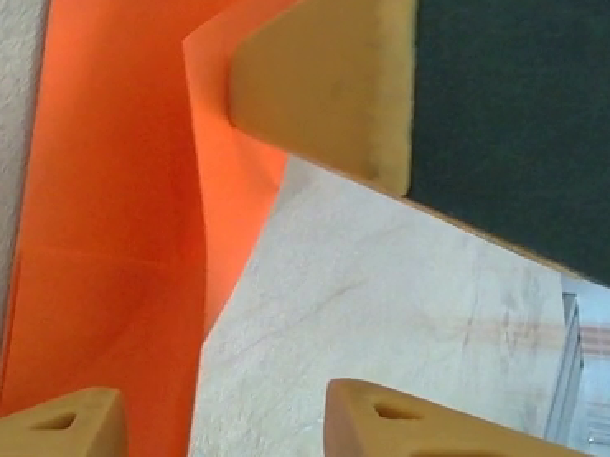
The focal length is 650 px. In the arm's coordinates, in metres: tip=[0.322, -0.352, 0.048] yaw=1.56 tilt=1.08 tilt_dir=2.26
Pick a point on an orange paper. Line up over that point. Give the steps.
Orange paper: pixel (149, 197)
Spot straight below the gripper: (73, 387)
Error right in the image ~ 0.016 m
Error up in the image ~ 0.035 m
Image right, in the arm's axes = (cos(yaw), sin(yaw)) = (cos(1.56), sin(1.56)) = (0.011, 1.000)
Image up, in the arm's axes = (-sin(yaw), cos(yaw)) = (-1.000, 0.011)
Move = error right * image right + error up * image up = 0.016 * (0.011, 1.000) + 0.035 * (-1.000, 0.011) = (-0.035, 0.016) m
New position = tip + move = (0.322, -0.352) + (-0.035, 0.016) = (0.287, -0.336) m
Length of the move = sqrt((-0.035)**2 + 0.016**2) = 0.038 m
Already lined up (within 0.02 m)? 0.038 >= 0.02, so no
